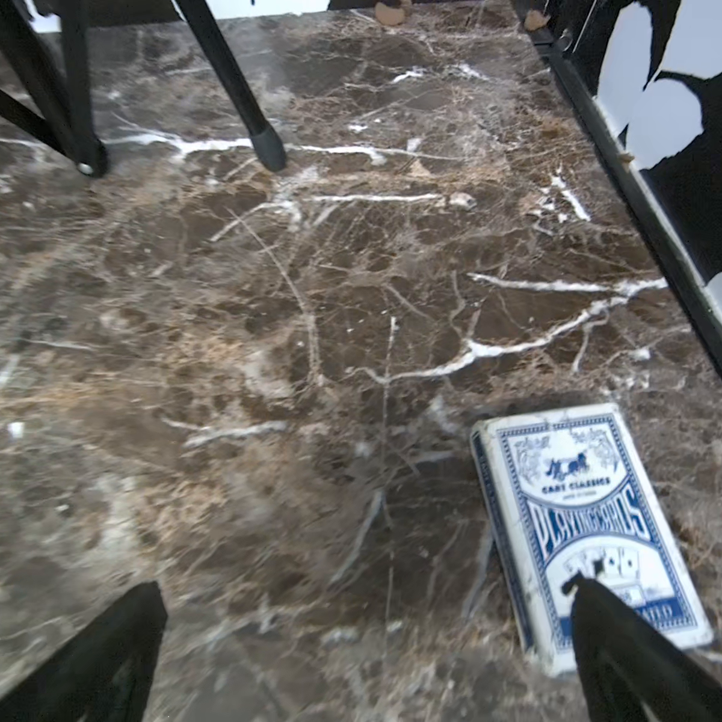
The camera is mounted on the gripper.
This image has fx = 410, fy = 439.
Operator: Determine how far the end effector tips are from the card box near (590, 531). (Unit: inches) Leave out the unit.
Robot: 4.8
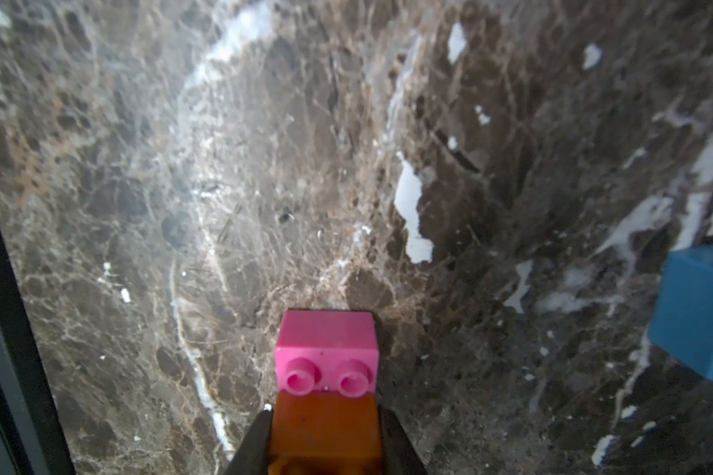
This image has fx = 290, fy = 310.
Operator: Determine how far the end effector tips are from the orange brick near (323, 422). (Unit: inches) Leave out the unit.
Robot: 0.6
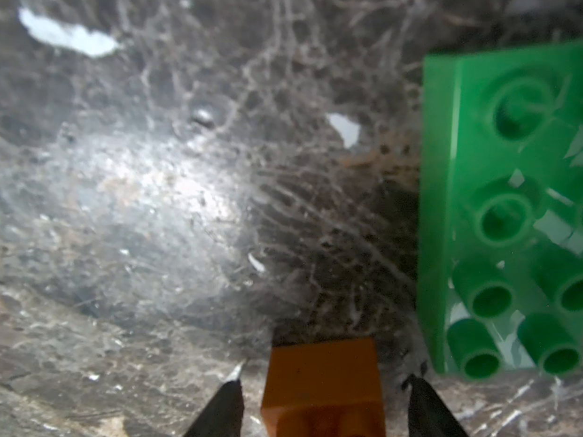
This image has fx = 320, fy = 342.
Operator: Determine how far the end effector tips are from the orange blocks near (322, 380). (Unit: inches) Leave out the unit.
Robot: 0.6
